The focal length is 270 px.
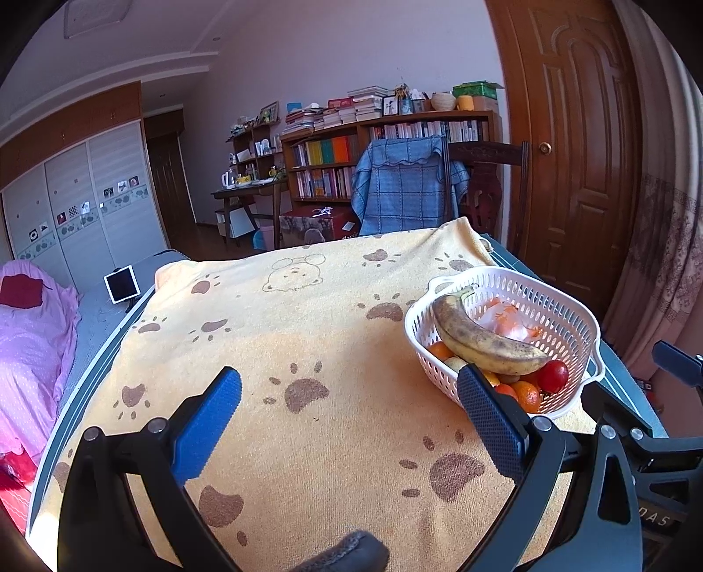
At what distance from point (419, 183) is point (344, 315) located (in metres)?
1.094

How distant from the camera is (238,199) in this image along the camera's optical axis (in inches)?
114.99

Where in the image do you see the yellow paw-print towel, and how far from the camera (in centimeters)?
[308,330], 32.0 centimeters

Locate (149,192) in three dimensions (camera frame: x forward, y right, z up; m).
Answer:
(2.653, -2.610, 1.268)

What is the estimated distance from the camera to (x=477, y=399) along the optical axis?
8.7 centimetres

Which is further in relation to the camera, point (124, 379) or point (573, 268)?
point (573, 268)

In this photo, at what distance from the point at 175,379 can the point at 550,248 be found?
1688 mm

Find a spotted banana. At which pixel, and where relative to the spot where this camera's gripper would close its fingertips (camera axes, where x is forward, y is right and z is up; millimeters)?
[479,334], offset (62, 102, 0)

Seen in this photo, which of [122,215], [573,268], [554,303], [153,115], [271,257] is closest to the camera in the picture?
[554,303]

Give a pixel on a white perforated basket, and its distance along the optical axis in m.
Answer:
(558, 303), 0.218 m

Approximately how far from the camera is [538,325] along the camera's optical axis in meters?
0.239

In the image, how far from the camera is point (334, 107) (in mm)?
1463

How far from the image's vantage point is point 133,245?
2668 millimetres

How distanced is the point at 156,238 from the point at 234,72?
234.3 centimetres

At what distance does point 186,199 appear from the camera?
4.539 m

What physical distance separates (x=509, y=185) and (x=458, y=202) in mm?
411

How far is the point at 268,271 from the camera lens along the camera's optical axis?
1.505 ft

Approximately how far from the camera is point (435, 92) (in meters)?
1.157

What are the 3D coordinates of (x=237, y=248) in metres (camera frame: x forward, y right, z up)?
(2.974, -1.318, 0.486)

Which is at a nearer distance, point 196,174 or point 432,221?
point 432,221
